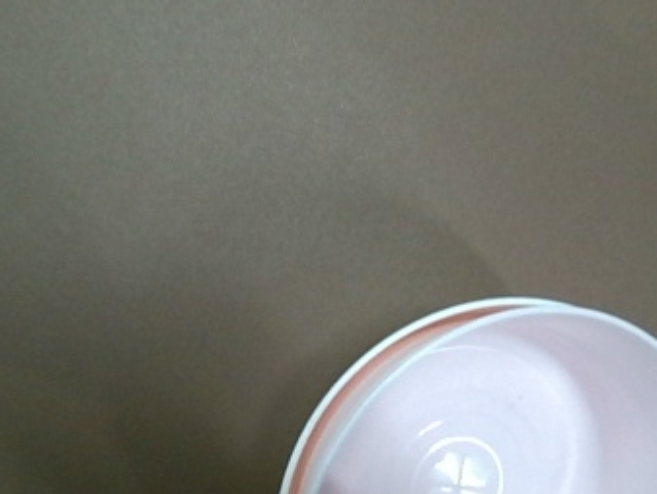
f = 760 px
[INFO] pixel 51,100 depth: 0.211 meters
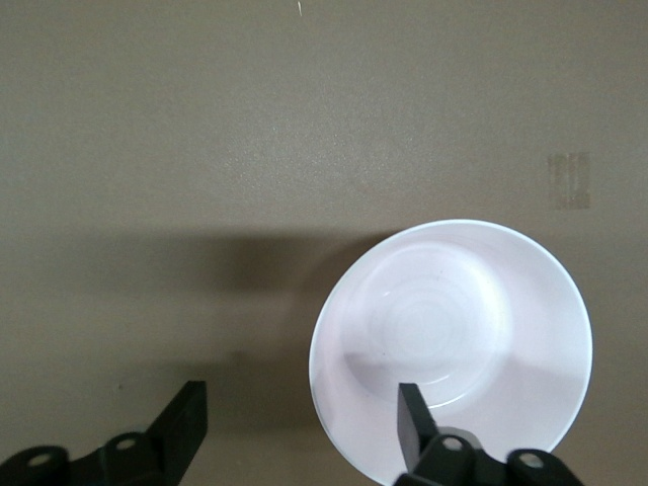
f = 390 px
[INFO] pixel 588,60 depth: 0.193 meters
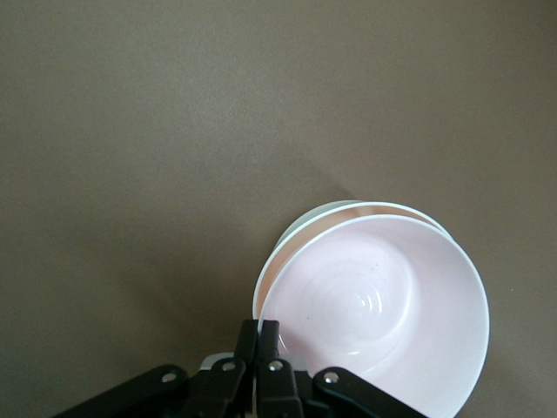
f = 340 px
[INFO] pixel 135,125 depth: 0.205 meters
